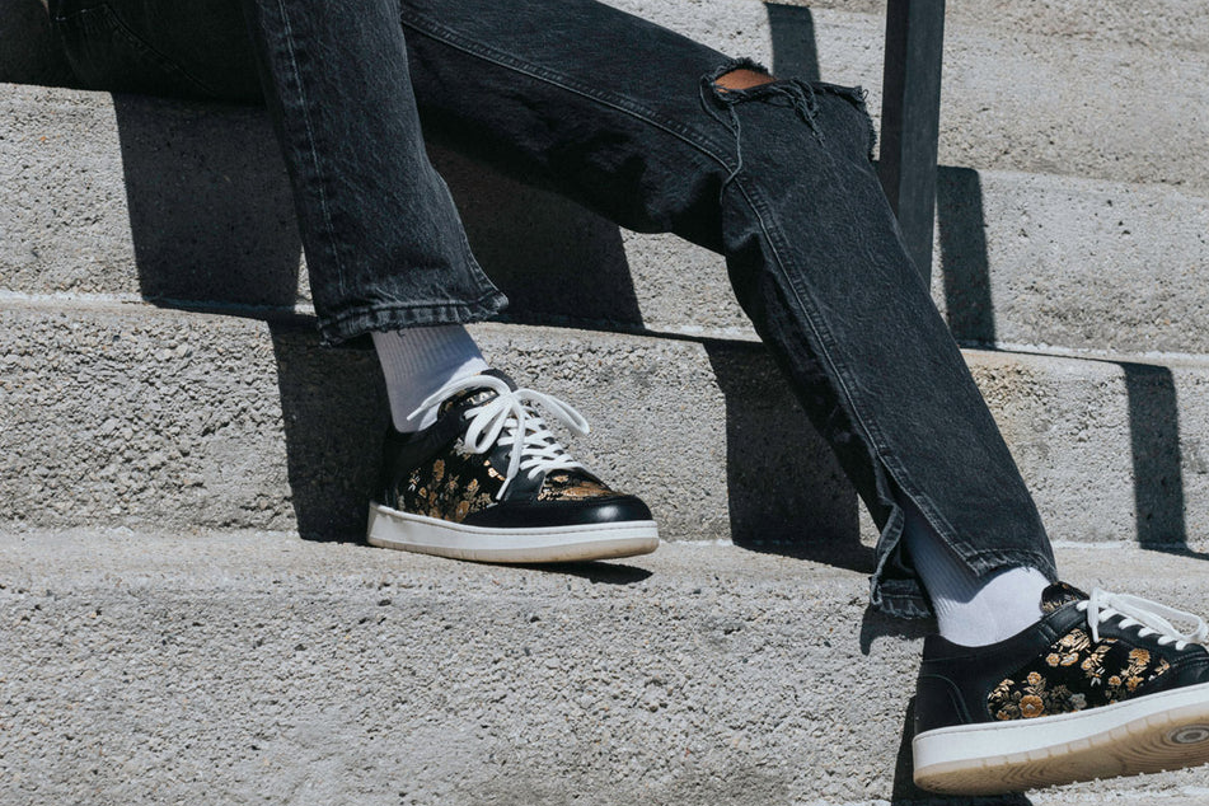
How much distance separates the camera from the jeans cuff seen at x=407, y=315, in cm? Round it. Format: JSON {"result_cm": 190}
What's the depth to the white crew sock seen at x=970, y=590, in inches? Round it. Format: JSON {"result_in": 75}
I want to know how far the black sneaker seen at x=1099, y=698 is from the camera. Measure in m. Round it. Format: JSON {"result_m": 1.85}
